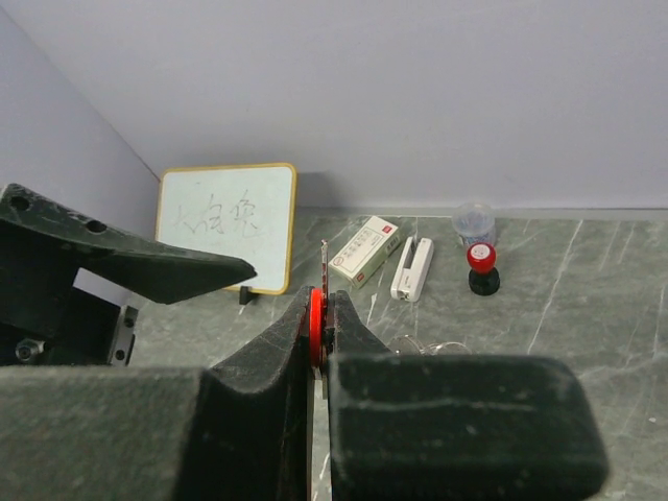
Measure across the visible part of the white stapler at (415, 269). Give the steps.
Physical size: about 4.1 cm
Edge pixels: (399, 264), (426, 273)
Size in pixels = sqrt((426 - 399)^2 + (273 - 264)^2) = 28 px
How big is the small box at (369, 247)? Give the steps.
Physical size: about 11.6 cm
Edge pixels: (342, 277), (392, 223)
Size in pixels = sqrt((392 - 342)^2 + (277 - 223)^2) = 74 px
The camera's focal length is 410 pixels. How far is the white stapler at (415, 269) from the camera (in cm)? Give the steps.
Depth = focal length * physical size / size in pixels = 410 * 4.1 / 28 = 60.0 cm
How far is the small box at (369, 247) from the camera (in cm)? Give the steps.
Depth = focal length * physical size / size in pixels = 410 * 11.6 / 74 = 64.3 cm
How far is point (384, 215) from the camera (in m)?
0.72
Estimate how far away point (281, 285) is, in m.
0.65
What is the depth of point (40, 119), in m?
0.67
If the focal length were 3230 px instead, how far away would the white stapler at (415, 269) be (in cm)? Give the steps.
Depth = focal length * physical size / size in pixels = 3230 * 4.1 / 28 = 473.0 cm
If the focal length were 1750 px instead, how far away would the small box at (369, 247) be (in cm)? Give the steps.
Depth = focal length * physical size / size in pixels = 1750 * 11.6 / 74 = 274.3 cm
